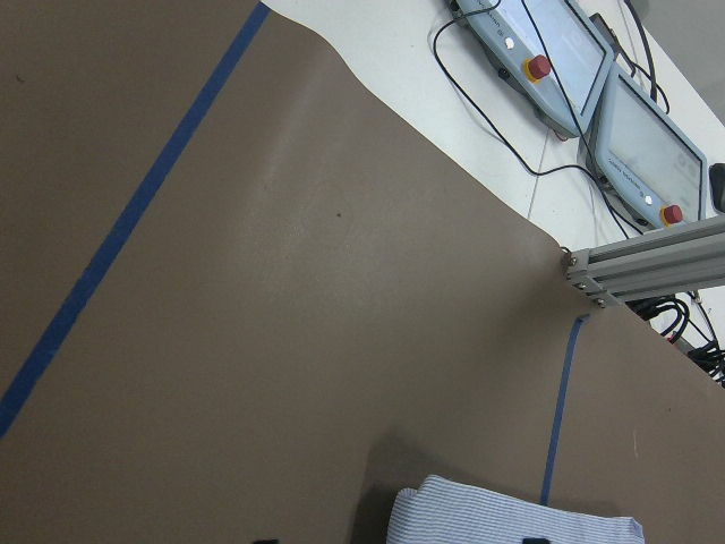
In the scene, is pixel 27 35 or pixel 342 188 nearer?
pixel 27 35

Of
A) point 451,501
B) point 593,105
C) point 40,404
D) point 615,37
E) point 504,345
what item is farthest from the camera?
point 615,37

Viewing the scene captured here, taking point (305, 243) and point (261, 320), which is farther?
point (305, 243)

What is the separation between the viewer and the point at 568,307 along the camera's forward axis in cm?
52.8

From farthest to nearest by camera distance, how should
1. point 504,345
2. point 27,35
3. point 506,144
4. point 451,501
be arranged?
point 506,144, point 504,345, point 451,501, point 27,35

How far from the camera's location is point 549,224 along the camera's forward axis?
715 millimetres

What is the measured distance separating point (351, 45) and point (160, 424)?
450mm

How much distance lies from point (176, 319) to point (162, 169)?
9.4cm

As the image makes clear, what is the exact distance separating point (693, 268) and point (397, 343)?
0.27 m

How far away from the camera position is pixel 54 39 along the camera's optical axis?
30.6cm

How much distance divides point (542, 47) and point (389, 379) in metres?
0.56

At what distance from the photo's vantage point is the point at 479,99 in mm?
683

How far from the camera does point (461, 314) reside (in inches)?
17.54

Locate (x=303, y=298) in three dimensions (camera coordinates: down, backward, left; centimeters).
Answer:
(1.6, -36.5, 4.2)

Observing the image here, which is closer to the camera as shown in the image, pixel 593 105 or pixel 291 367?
pixel 291 367

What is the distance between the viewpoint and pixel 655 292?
49.8cm

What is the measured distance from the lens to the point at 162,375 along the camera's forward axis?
0.30 m

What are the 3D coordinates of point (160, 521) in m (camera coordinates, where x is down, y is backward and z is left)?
(0.135, -0.288, 0.111)

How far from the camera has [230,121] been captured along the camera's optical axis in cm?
36.0

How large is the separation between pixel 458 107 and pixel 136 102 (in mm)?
433

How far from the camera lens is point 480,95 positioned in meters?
0.69

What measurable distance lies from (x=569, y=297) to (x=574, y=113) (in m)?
0.34

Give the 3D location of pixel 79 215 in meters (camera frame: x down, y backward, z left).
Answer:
(-0.033, -0.296, 0.159)
